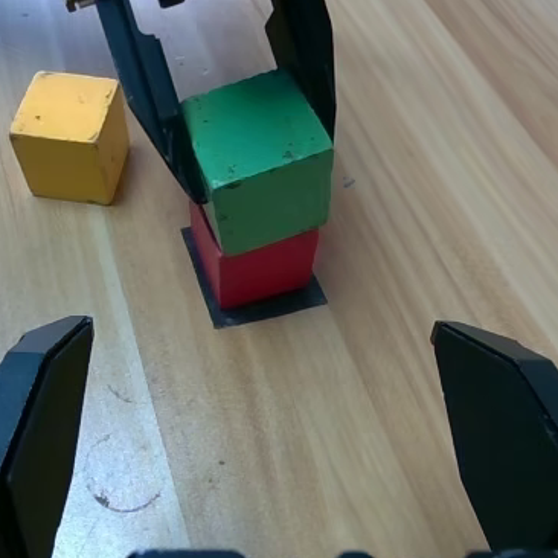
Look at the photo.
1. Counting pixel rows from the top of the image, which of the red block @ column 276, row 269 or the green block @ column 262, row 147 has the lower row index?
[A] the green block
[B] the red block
A
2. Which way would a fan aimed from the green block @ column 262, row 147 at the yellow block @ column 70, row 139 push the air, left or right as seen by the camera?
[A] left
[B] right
A
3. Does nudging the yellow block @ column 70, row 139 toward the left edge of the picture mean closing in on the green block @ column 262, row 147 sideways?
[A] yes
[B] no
B
